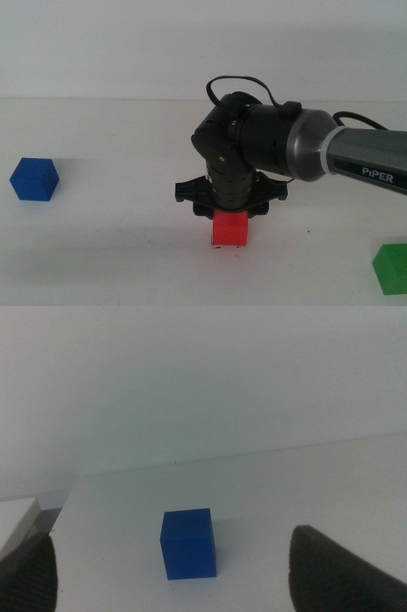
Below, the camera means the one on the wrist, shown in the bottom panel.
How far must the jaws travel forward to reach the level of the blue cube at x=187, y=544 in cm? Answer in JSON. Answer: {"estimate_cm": 21.8}
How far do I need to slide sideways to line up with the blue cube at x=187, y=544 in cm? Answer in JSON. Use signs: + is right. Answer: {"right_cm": 2.3}
